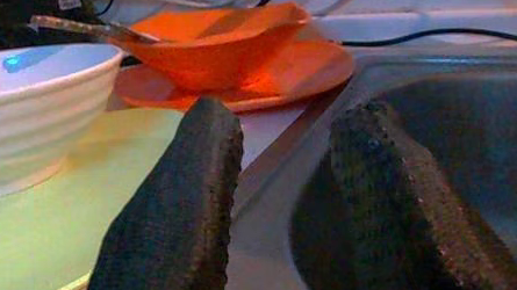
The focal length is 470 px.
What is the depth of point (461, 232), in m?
0.063
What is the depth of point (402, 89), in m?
0.427
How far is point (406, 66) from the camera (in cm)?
46.5
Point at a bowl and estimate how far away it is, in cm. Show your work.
Pixel: (216, 53)
Edges: (135, 56), (285, 44)
Span in pixels = √((285 - 135)² + (56 - 44)²) = 150 px
True span ≈ 13.3 cm
Depth = focal length · true span / span in pixels = 470 · 13.3 / 150 = 41.7 cm
